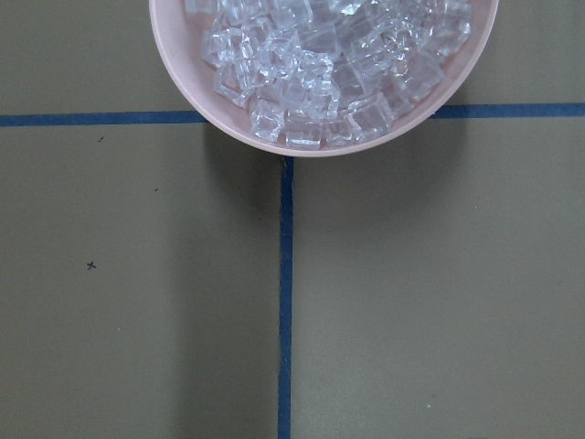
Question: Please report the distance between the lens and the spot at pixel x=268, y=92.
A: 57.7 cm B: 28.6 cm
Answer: B

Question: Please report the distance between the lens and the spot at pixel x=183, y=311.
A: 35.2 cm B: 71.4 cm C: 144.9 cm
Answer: A

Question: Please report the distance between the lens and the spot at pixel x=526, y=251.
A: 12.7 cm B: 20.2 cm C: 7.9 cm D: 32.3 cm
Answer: D

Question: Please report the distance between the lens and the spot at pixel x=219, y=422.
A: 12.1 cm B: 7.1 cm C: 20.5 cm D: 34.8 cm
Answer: D

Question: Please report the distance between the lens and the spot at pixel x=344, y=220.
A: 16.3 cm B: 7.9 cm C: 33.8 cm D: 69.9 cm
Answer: C

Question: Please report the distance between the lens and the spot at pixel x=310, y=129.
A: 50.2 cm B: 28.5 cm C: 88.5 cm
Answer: B

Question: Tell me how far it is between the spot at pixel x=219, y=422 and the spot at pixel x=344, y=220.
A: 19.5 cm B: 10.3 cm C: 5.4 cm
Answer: A

